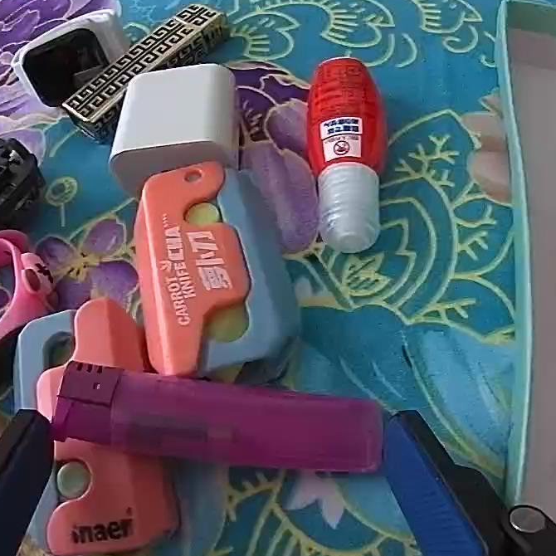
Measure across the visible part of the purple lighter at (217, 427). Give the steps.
Actual size ≈ 1.9 cm
Edge pixels: (213, 462), (224, 383)
Size in pixels = √((224 − 213)² + (462 − 383)²) = 80 px
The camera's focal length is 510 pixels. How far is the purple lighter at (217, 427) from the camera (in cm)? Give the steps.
Distance = focal length × actual size / size in pixels = 510 × 1.9 / 80 = 12.1 cm
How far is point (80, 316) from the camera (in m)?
0.14
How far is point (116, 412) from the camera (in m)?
0.12
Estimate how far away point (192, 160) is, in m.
0.16
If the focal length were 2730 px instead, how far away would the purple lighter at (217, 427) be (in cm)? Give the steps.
Distance = focal length × actual size / size in pixels = 2730 × 1.9 / 80 = 64.8 cm
